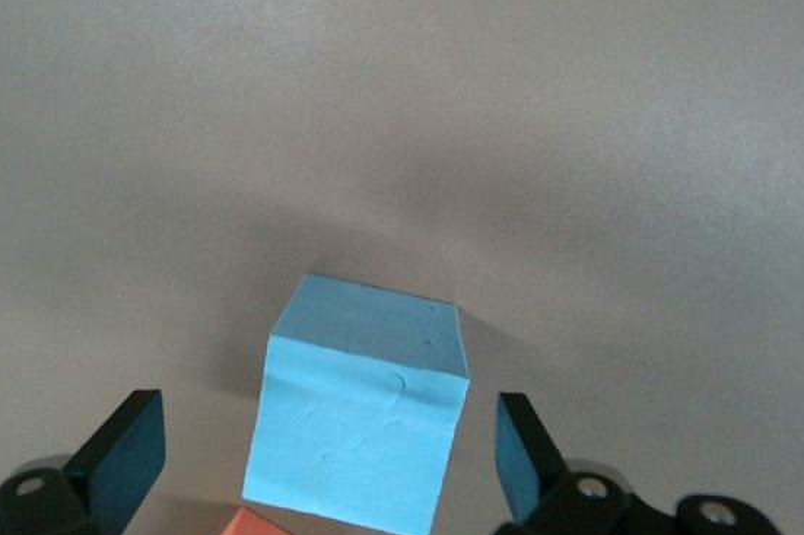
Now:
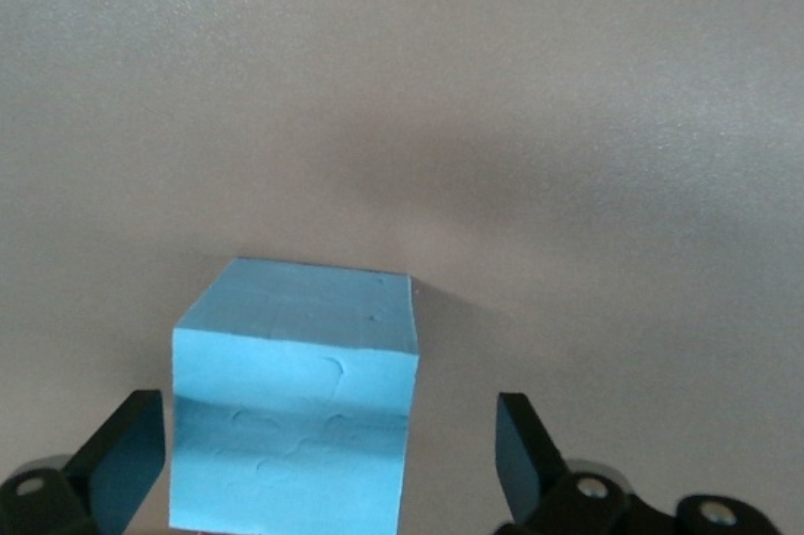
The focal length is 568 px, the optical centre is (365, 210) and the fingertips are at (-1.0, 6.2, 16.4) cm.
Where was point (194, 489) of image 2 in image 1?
[268, 469]
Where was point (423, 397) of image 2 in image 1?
[469, 413]
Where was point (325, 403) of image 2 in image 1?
[387, 410]
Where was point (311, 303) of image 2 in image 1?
[376, 323]
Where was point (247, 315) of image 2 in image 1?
[326, 329]
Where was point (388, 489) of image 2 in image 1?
[430, 487]
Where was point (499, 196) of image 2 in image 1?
[534, 225]
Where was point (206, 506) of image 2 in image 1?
[275, 484]
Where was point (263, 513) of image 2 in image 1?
[322, 496]
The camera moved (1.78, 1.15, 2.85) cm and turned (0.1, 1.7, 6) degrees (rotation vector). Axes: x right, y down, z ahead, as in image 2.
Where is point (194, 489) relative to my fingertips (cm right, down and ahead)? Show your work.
Match in image 1: (268, 469)
Lens distortion: small
Corrected for the turn = (268, 469) rotated by (-0.1, -1.7, -6) degrees = (278, 481)
Parallax in x = 278 − 194 = 84 px
Pixels from centre = 278 − 365 = -87 px
Depth = (focal length × move right − pixels from centre × move ahead) ÷ parallax = (568 × 1.78 − (-87) × 2.85) ÷ 84 = (1011.04 − (-247.95)) ÷ 84 = 1258.99 ÷ 84 = 15.0 cm
Right of the camera = (x − centre x) × depth ÷ focal length = (194 − 365) × 15.0 ÷ 568 = -4.5 cm
Down from the camera = (y − centre y) × depth ÷ focal length = (489 − 210) × 15.0 ÷ 568 = 7.4 cm
Offset = (right, down, depth) − fingertips = (-4.5, 7.4, 15.0) − (-1.0, 6.2, 16.4) = (-3.5, 1.2, -1.4) cm
Between the fingers? maybe
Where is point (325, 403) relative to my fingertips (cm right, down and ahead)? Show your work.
Match in image 1: (387, 410)
Lens distortion: small
Corrected for the turn = (387, 410) rotated by (-0.1, -1.7, -6) degrees = (391, 408)
Parallax in x = 391 − 325 = 66 px
Pixels from centre = 391 − 365 = 26 px
Depth = (focal length × move right − pixels from centre × move ahead) ÷ parallax = (568 × 1.78 − 26 × 2.85) ÷ 66 = (1011.04 − 74.1) ÷ 66 = 936.94 ÷ 66 = 14.2 cm
Right of the camera = (x − centre x) × depth ÷ focal length = (325 − 365) × 14.2 ÷ 568 = -1.0 cm
Down from the camera = (y − centre y) × depth ÷ focal length = (403 − 210) × 14.2 ÷ 568 = 4.8 cm
Offset = (right, down, depth) − fingertips = (-1.0, 4.8, 14.2) − (-1.0, 6.2, 16.4) = (0.0, -1.4, -2.2) cm
Between the fingers? maybe
